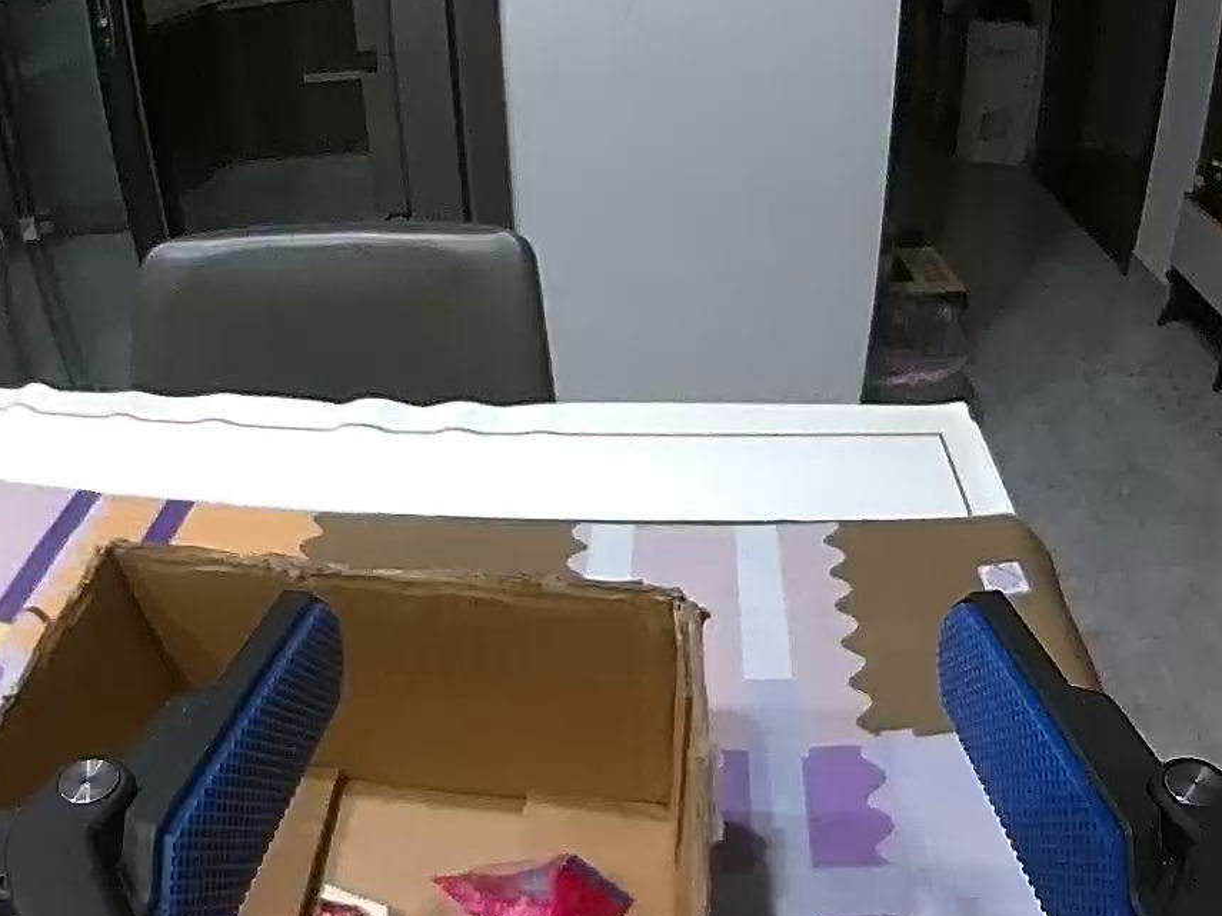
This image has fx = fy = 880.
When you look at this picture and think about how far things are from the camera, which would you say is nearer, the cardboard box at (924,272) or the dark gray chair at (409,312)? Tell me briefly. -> Looks like the dark gray chair.
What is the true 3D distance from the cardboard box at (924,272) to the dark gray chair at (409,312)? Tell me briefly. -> 150.3 centimeters or so.
